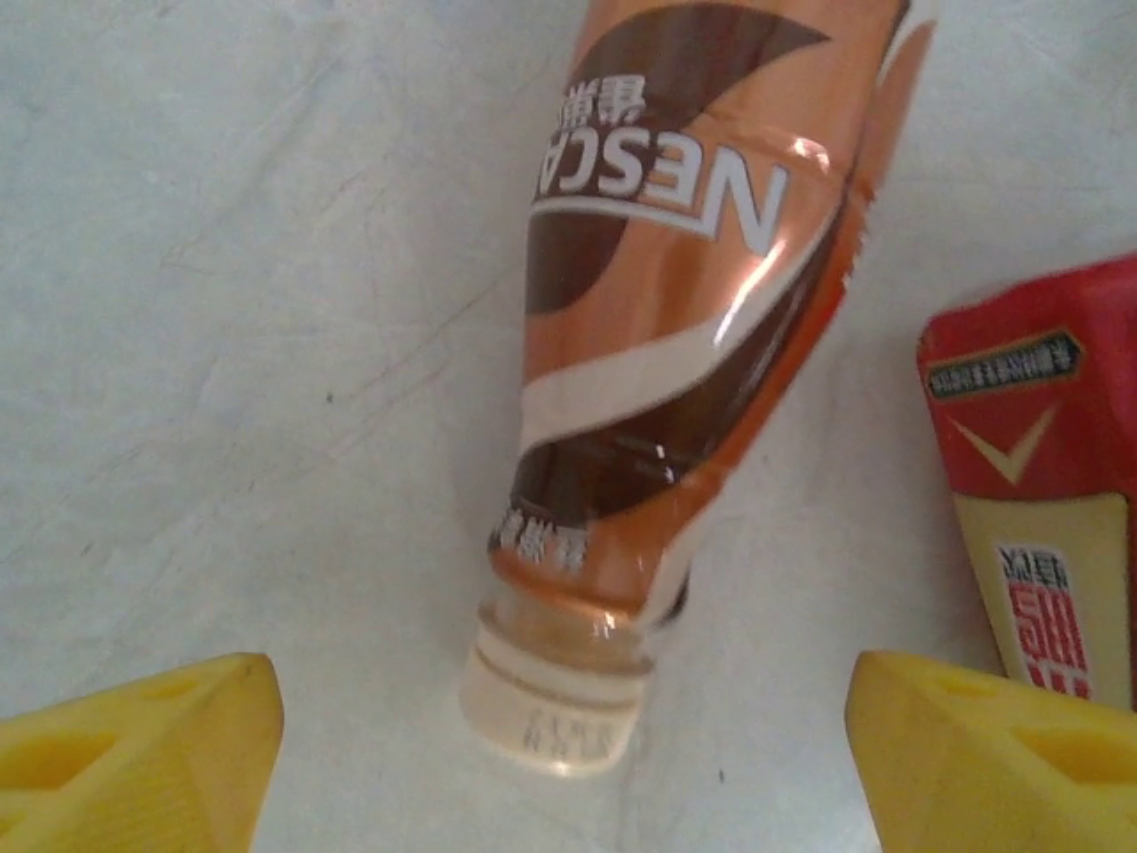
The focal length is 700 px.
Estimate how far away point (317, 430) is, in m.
0.143
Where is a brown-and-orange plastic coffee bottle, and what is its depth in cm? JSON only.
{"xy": [684, 320], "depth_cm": 10.1}
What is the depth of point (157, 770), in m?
0.066
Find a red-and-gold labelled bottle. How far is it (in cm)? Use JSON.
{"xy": [1049, 498], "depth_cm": 11.7}
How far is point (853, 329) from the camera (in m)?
0.159
